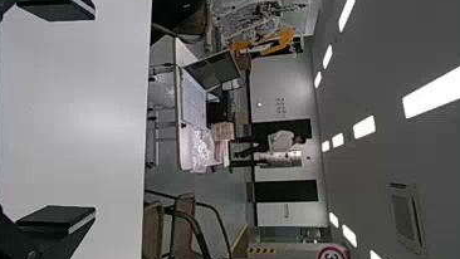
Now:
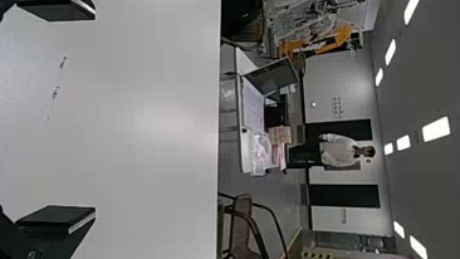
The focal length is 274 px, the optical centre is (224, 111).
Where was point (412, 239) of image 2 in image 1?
[345, 227]
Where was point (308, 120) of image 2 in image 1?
[254, 119]
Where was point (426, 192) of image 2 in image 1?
[356, 185]
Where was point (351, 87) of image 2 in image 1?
[293, 88]
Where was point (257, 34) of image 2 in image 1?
[199, 27]
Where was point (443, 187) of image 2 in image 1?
[369, 179]
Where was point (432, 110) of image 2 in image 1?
[362, 109]
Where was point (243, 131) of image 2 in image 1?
[182, 126]
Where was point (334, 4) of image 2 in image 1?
[278, 7]
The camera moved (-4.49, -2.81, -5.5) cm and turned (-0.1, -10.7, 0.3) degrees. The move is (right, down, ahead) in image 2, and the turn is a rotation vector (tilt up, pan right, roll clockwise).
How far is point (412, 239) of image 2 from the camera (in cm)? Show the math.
Same point in image 1: (345, 227)
Lens distortion: small
Corrected for the turn = (345, 227) rotated by (0.1, 10.7, -0.3) degrees = (413, 238)
Shift in x = 413 − 412 = 1 px, too small to triangulate
Depth ≈ 620.1 cm
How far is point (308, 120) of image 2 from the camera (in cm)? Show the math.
Same point in image 1: (254, 119)
Lens distortion: small
Corrected for the turn = (254, 119) rotated by (0.1, 10.7, -0.3) degrees = (308, 119)
Shift in y = 119 − 120 = -1 px, too small to triangulate
Depth ≈ 838.5 cm
